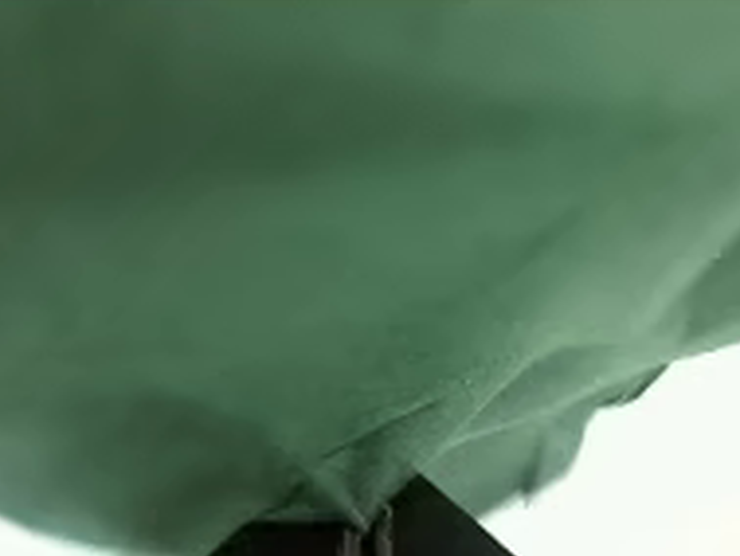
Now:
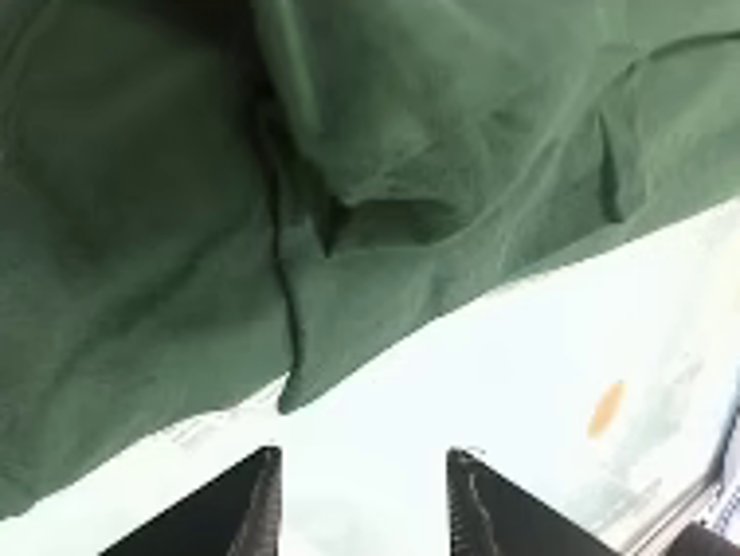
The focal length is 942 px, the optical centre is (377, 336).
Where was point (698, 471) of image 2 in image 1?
out of view
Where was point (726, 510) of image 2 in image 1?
out of view
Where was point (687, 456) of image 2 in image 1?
out of view
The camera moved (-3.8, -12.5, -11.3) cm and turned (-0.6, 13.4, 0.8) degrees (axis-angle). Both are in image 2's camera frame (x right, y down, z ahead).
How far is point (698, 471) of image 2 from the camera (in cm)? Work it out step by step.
In image 1: out of view, so can't triangulate
Depth by eye ≈ 80.7 cm
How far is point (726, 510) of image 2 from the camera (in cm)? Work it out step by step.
In image 1: out of view, so can't triangulate
Depth by eye ≈ 90.7 cm
